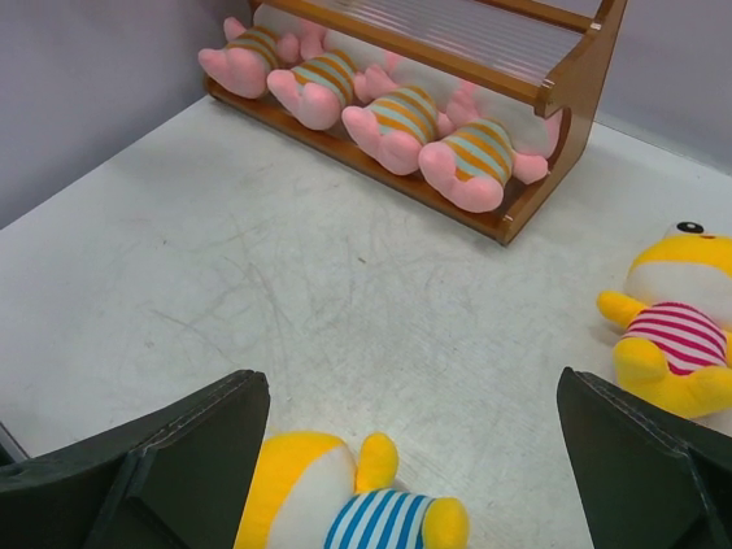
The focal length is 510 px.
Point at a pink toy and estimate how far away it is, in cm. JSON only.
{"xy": [500, 143], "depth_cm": 51.6}
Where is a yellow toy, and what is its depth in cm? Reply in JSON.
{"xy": [696, 305], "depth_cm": 42.2}
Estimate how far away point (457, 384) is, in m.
0.468
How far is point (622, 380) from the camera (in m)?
0.423
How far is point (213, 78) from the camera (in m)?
0.687
